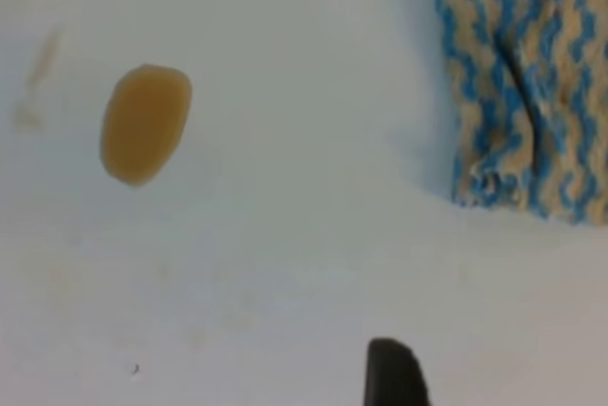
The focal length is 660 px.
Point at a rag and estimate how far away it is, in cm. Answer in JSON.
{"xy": [523, 79], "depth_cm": 28.6}
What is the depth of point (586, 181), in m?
0.28
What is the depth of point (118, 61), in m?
0.36
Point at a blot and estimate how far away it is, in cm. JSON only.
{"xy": [145, 123], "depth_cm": 35.2}
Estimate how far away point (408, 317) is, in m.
0.30
